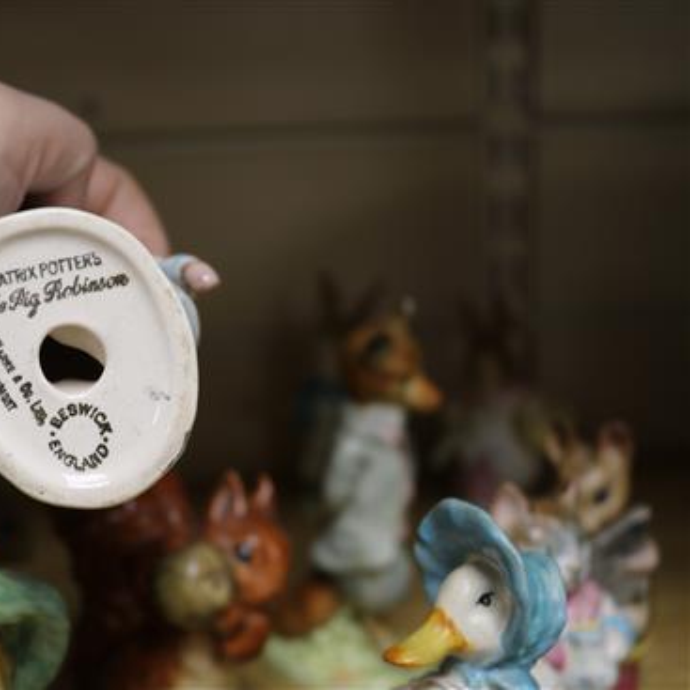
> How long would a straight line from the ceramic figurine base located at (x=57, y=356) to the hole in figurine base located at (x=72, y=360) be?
0.1 inches.
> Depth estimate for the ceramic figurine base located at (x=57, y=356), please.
15.9 inches.
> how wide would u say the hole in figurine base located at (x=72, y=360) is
0.5 inches.
